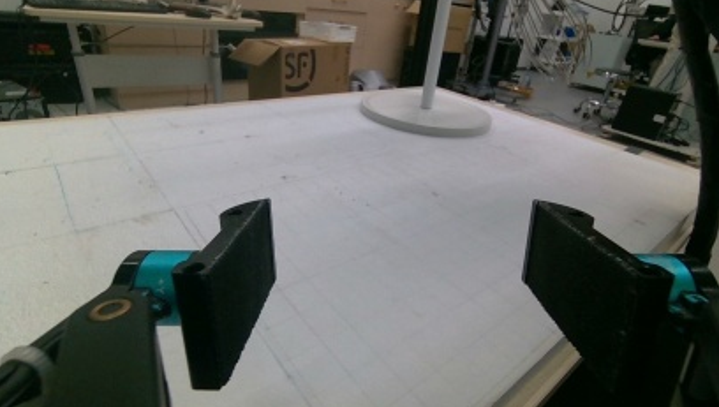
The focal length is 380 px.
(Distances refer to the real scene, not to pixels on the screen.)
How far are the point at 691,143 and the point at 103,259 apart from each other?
3.603 metres

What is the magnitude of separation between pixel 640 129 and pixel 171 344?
3.335 m

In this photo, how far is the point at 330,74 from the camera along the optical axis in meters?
2.095

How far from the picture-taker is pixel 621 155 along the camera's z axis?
551mm

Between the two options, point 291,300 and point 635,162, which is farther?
point 635,162

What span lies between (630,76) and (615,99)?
33.7cm

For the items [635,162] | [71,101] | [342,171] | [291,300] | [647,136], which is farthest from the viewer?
[647,136]

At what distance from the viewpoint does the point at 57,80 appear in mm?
2147

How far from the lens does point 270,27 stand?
2466 millimetres

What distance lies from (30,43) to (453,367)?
2787mm

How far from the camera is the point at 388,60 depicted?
3263mm

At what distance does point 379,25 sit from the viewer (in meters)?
3.059

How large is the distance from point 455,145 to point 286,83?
1.567m

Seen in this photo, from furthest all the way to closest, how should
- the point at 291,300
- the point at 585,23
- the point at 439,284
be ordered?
the point at 585,23, the point at 439,284, the point at 291,300

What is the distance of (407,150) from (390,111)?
11.9 cm

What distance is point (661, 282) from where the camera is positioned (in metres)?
0.066

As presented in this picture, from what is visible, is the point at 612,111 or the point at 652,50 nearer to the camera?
the point at 612,111

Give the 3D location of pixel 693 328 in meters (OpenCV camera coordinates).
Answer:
(0.057, 0.021, 0.064)

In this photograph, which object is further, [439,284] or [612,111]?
[612,111]

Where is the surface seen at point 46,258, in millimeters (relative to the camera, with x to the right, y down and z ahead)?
(-193, 34, 235)

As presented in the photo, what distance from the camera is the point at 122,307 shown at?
62mm

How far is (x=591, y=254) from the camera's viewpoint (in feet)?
0.261

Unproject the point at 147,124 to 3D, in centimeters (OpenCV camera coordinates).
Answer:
(-25.3, -9.5, 45.4)
